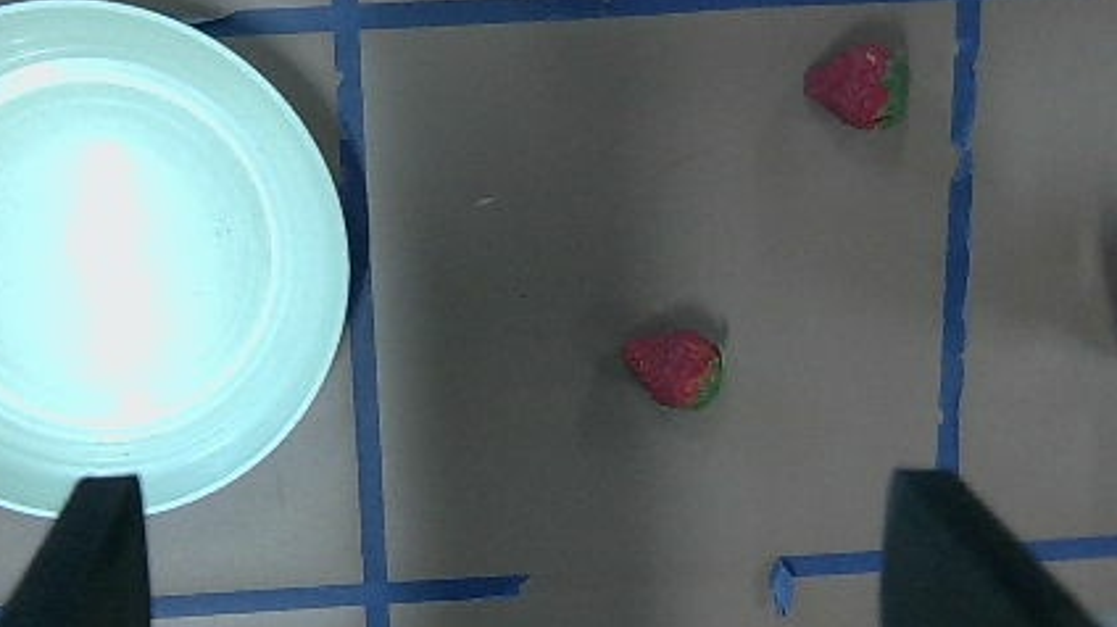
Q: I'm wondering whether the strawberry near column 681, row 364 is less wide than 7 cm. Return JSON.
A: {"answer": true}
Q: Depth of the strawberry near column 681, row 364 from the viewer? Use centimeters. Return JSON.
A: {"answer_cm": 47.1}
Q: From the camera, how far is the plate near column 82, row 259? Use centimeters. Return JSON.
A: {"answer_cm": 47.3}
